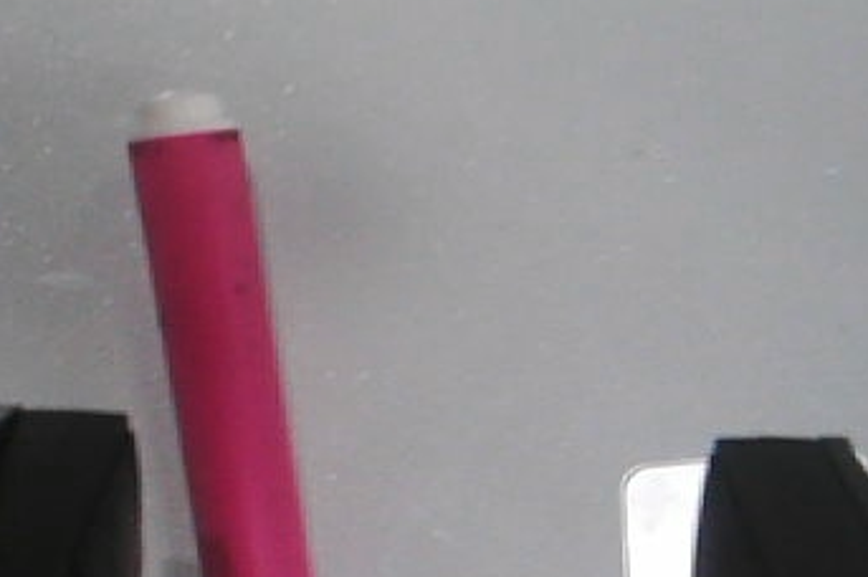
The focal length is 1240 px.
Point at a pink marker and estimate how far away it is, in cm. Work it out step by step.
Location: (198, 213)
Edges: (189, 486), (293, 468)
Size in pixels = √((293 − 189)² + (486 − 468)²) = 106 px
Physical size ≈ 1.5 cm
Depth = focal length × physical size / size in pixels = 1240 × 1.5 / 106 = 17.5 cm
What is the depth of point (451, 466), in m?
0.187
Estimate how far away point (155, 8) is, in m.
0.178
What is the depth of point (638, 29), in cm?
18.8
